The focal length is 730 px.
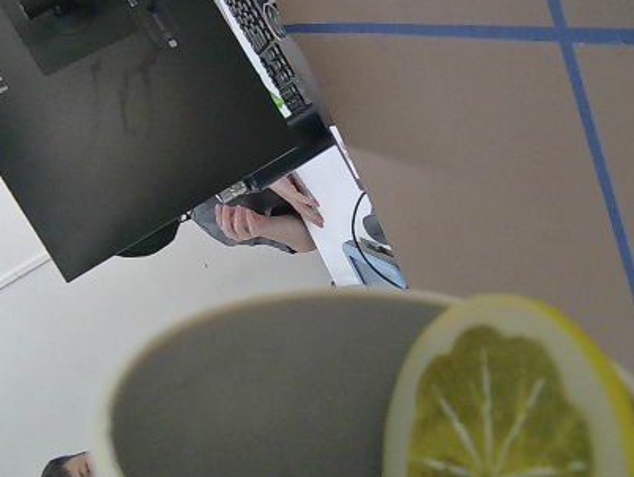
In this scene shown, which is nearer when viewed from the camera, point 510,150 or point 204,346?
point 204,346

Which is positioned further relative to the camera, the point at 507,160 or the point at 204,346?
the point at 507,160

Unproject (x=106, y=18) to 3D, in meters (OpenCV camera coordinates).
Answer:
(-0.244, -0.255, 0.829)

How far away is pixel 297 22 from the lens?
75.8cm

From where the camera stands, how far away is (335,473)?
0.15 m

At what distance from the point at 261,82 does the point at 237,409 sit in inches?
30.27

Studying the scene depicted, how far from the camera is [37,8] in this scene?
747 millimetres

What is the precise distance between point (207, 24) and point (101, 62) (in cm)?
13.4

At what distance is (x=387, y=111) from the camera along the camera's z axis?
69.8 centimetres

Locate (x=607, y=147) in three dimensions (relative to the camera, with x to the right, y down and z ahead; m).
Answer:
(0.181, -0.057, 0.461)

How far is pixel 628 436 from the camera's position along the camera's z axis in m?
0.11

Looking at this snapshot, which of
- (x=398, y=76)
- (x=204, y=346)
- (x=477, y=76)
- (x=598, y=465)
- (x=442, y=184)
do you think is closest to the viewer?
(x=598, y=465)

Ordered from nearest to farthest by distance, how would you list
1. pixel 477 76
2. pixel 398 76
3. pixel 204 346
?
pixel 204 346 → pixel 477 76 → pixel 398 76

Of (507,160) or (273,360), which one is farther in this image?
(507,160)

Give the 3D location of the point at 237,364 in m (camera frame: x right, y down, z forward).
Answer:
(-0.015, 0.024, 0.141)

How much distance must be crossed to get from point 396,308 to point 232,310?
0.107ft

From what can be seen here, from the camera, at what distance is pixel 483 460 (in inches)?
5.19

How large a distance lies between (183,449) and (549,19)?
1.260 ft

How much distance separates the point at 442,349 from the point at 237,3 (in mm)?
1002

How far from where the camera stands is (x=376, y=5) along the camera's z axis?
603mm

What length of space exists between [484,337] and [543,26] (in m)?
0.36

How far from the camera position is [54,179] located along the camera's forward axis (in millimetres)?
796

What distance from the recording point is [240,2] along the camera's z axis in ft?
3.44
